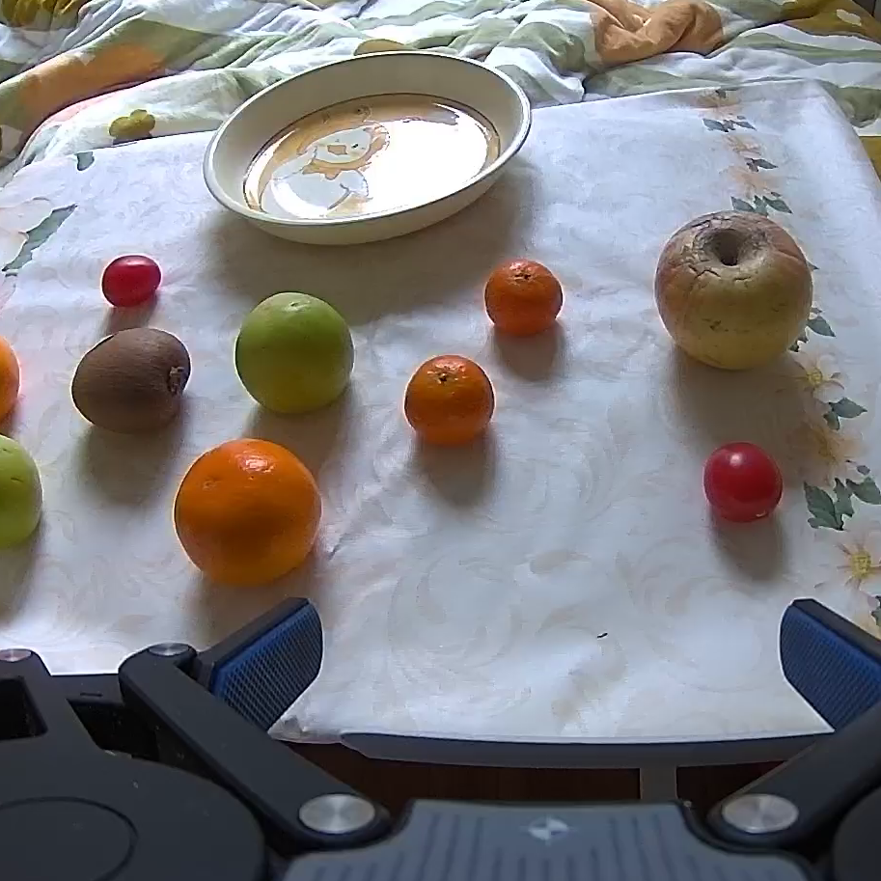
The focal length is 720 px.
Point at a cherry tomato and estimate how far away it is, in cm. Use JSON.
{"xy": [741, 480], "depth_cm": 26.8}
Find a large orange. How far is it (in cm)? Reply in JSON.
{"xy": [248, 506], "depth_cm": 23.5}
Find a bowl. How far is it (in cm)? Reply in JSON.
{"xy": [361, 149], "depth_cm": 41.2}
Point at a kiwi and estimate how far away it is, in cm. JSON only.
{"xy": [130, 379], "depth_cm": 27.5}
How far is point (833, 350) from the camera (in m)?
0.331
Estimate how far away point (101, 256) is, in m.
0.371
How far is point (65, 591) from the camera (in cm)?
25.4
